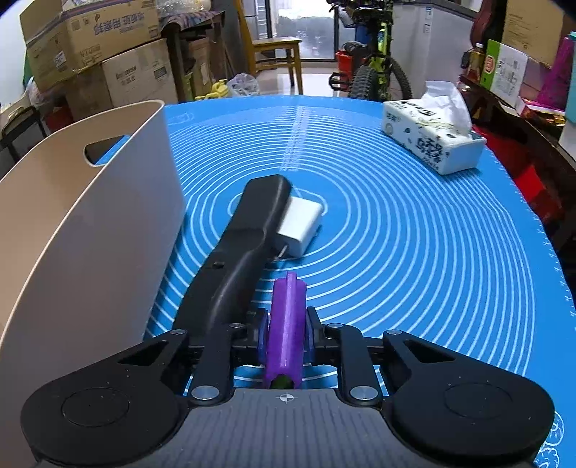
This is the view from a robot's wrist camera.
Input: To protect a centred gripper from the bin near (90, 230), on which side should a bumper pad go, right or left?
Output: left
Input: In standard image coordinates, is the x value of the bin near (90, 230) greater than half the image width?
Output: no
